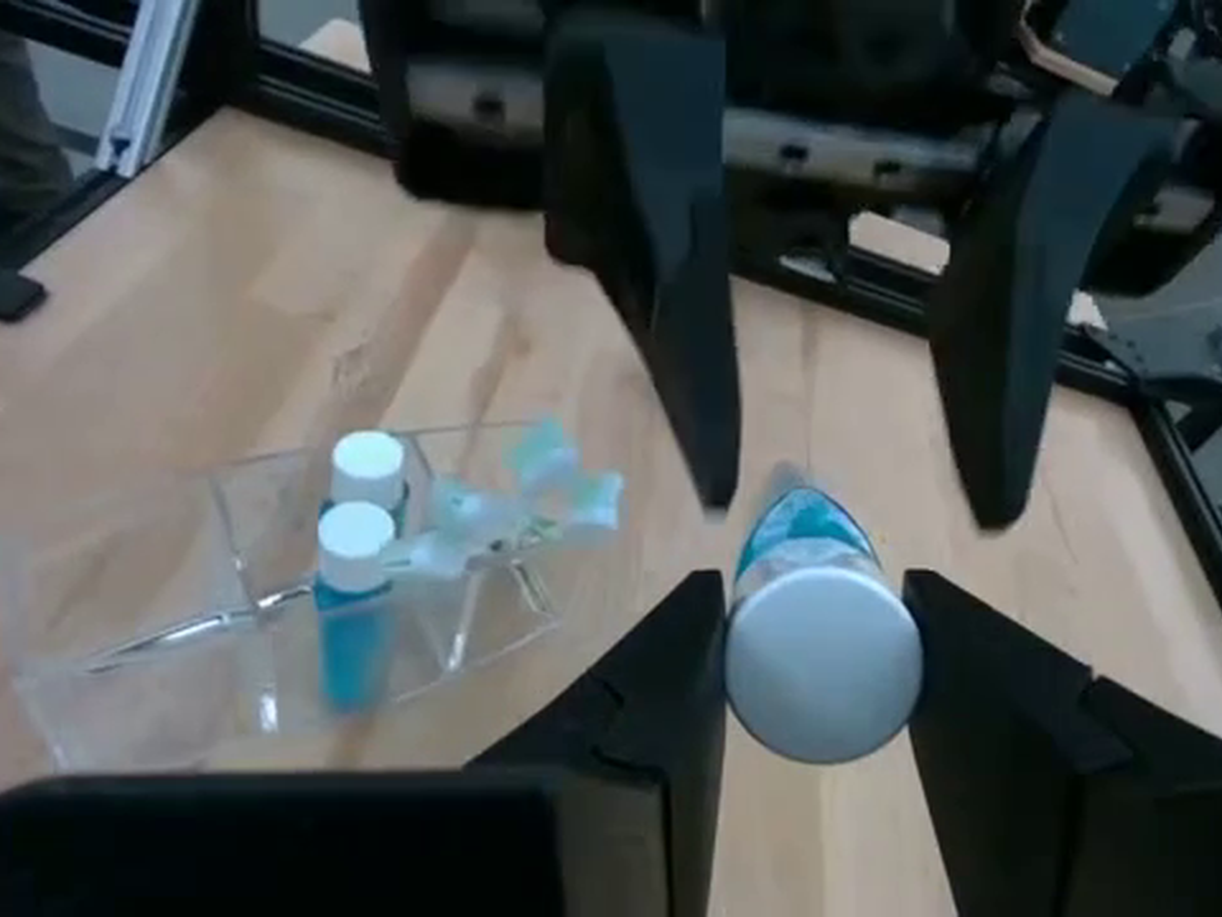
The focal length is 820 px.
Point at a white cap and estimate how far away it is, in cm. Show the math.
Location: (355, 526)
Edges: (356, 503), (356, 592)
Span in the image = 592 - 503 = 89 px
Actual span ~ 2.8 cm
Depth = focal length * actual span / span in the image = 820 * 2.8 / 89 = 25.8 cm
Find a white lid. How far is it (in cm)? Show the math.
Location: (823, 650)
Edges: (726, 666), (920, 666)
Span in the image = 920 - 726 = 194 px
Actual span ~ 2.1 cm
Depth = focal length * actual span / span in the image = 820 * 2.1 / 194 = 8.9 cm
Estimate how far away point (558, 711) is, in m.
0.067
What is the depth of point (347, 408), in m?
0.406
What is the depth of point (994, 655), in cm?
7.6
